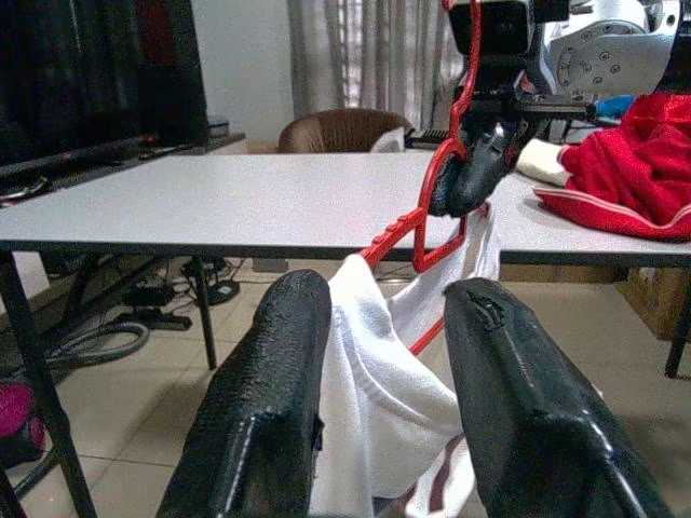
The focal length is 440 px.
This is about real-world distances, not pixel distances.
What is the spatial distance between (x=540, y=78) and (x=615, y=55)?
0.207ft

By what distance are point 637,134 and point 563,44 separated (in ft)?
1.61

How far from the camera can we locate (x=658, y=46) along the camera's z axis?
0.27 m

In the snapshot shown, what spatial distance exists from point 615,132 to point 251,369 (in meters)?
0.79

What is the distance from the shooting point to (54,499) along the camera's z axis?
990mm

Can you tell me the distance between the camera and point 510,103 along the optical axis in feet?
0.82

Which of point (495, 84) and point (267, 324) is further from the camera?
point (495, 84)

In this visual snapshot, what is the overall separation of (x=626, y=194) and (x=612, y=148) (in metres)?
0.08

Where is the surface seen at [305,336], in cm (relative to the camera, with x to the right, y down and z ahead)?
(-0.7, 1.2, 7.0)

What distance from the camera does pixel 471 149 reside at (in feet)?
0.80

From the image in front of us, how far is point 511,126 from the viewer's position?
25.0cm

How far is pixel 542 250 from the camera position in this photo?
51.0 cm

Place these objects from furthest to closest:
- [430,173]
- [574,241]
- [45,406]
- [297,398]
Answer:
1. [45,406]
2. [574,241]
3. [430,173]
4. [297,398]

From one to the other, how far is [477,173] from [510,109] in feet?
0.17

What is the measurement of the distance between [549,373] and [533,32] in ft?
0.80

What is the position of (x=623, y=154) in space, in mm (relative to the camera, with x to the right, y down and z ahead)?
(396, -150, 638)

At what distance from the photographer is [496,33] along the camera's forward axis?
241 millimetres

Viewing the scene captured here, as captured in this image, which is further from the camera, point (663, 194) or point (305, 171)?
point (305, 171)

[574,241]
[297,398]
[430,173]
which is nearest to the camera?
[297,398]

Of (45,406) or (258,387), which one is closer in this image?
(258,387)

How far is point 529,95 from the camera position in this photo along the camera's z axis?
0.26m

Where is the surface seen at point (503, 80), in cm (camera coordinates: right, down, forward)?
(8.8, -10.2, 25.3)

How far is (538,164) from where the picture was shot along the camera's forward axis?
0.82 metres
